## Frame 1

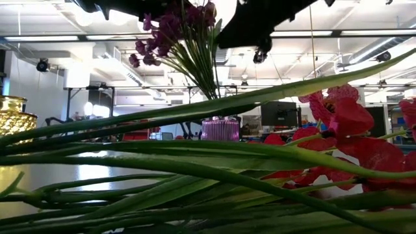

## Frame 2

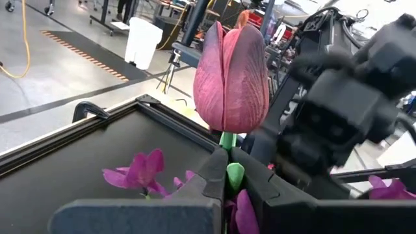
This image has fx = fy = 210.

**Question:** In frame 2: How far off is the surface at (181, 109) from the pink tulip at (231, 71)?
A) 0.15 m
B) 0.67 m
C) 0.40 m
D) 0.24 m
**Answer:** B) 0.67 m

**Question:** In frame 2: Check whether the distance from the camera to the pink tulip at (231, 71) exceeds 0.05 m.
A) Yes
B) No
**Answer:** A) Yes

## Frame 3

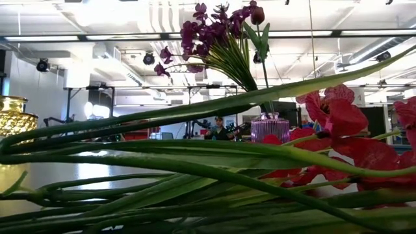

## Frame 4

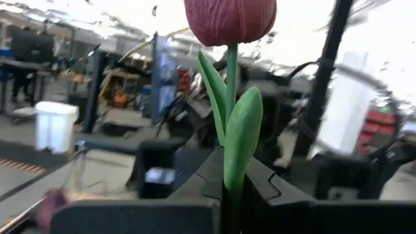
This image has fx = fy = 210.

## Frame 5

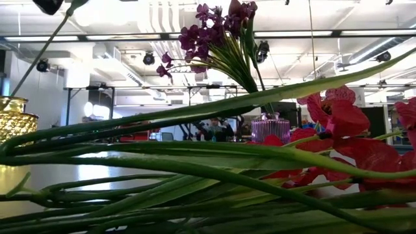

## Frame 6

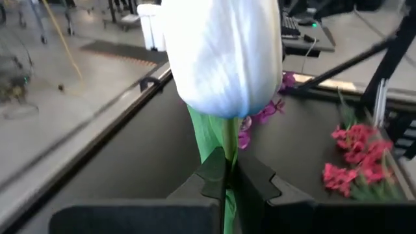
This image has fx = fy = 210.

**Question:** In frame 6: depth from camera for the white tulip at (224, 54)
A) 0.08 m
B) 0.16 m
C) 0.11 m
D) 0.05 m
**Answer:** A) 0.08 m

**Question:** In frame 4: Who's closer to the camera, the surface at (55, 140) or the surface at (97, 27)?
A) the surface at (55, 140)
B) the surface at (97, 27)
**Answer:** A) the surface at (55, 140)

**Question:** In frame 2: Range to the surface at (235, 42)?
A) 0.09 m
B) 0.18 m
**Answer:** A) 0.09 m

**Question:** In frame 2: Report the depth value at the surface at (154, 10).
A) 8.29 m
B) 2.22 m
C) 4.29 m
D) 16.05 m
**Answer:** C) 4.29 m

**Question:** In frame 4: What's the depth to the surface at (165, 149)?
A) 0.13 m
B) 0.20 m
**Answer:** B) 0.20 m

